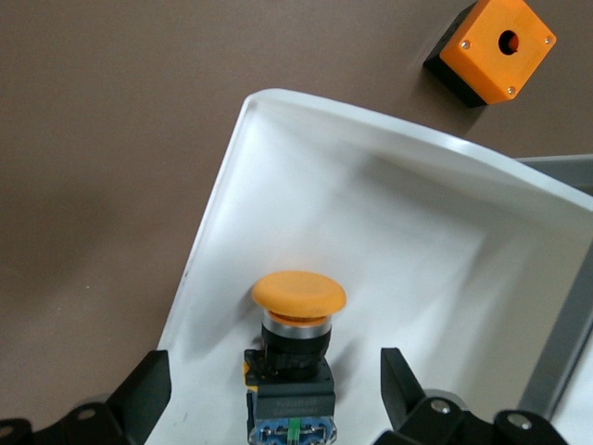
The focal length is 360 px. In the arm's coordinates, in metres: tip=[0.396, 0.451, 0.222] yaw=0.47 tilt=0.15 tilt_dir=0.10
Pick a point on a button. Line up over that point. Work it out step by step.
Button: at (296, 348)
Going straight down, the gripper lands at: (275, 354)
Gap right in the picture ~ 0.008 m
Gap up in the picture ~ 0.011 m
Picture right, in the arm's axes = (cos(yaw), sin(yaw)) = (cos(0.47), sin(0.47)) = (0.892, 0.453)
Picture up, in the arm's axes = (-sin(yaw), cos(yaw)) = (-0.453, 0.892)
Move = gap right * picture right + gap up * picture up = 0.008 * (0.892, 0.453) + 0.011 * (-0.453, 0.892) = (0.002, 0.013) m
New position = tip + move = (0.396, 0.451) + (0.002, 0.013) = (0.398, 0.464) m
Distance to move = sqrt(0.002**2 + 0.013**2) = 0.013 m
Already lined up (within 0.02 m)? 0.013 < 0.02, so yes
